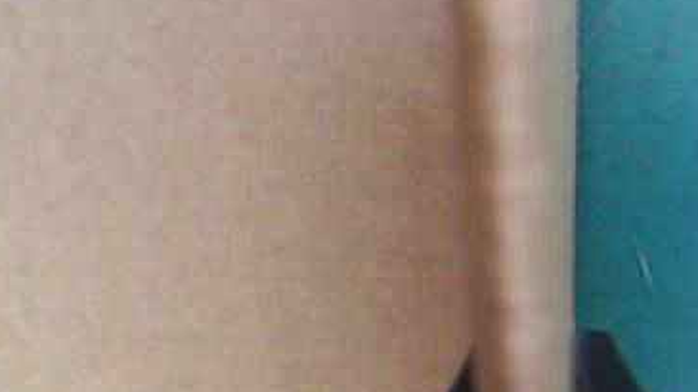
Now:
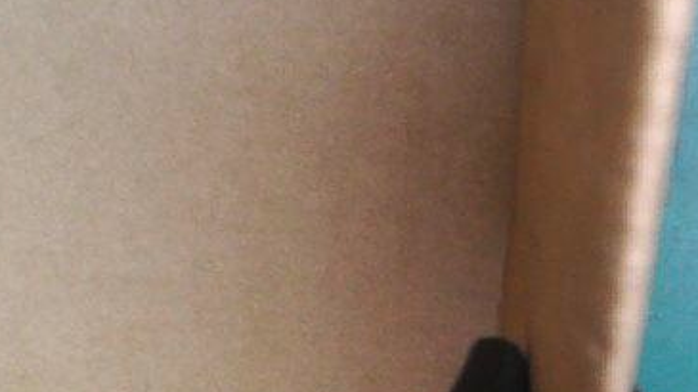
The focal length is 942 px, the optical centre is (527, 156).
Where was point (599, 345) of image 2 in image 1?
moved
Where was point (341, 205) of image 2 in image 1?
out of view
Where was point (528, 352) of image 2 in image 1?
on the gripper
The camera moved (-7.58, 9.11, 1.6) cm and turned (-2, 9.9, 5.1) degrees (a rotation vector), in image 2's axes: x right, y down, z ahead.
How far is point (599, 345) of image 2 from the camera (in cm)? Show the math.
Same point in image 1: it moved, so can't triangulate
Estimated depth ≈ 8.6 cm
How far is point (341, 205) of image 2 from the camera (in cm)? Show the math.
Same point in image 1: out of view, so can't triangulate
Estimated depth ≈ 16.7 cm
